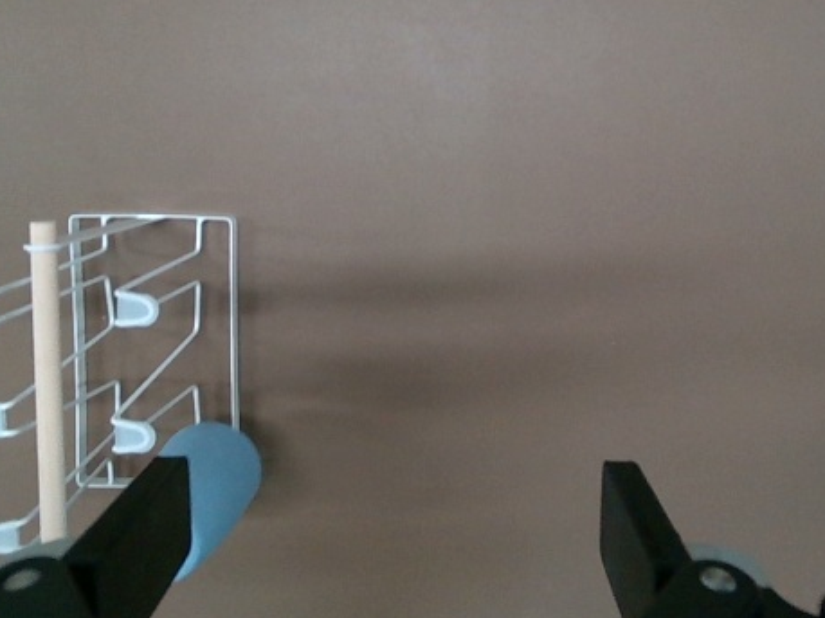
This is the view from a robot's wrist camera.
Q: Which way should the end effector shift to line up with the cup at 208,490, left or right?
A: left
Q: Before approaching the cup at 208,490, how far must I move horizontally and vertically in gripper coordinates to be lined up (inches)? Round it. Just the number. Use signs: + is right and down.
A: -6, 6
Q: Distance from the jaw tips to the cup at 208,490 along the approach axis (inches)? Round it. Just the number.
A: 12
